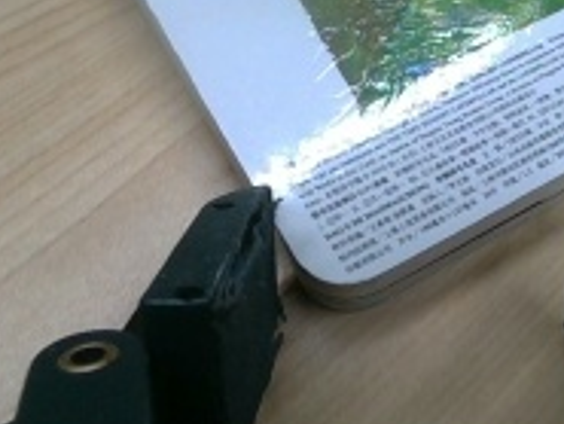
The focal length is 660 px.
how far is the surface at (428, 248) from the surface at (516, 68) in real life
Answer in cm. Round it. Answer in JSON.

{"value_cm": 3}

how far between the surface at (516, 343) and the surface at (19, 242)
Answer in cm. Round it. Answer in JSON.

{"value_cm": 9}

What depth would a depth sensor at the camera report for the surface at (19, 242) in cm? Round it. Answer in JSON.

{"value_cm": 12}

